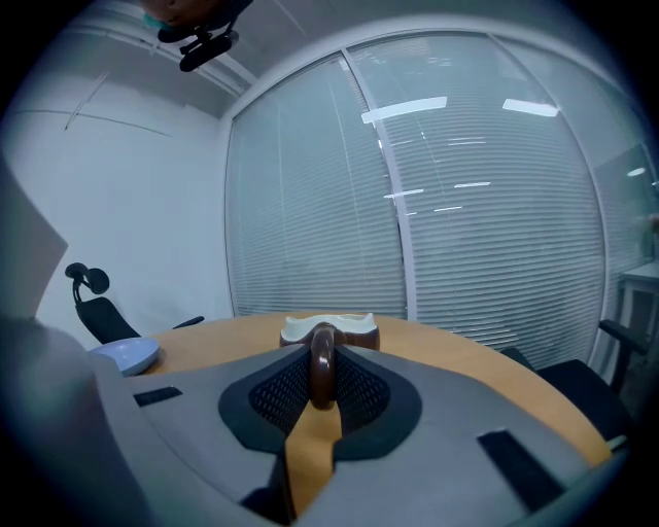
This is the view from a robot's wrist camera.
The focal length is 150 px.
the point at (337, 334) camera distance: 11.2 cm
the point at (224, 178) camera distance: 90.0 cm
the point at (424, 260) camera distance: 46.9 cm
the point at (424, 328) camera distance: 34.0 cm
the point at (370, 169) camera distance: 53.1 cm
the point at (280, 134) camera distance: 69.9 cm
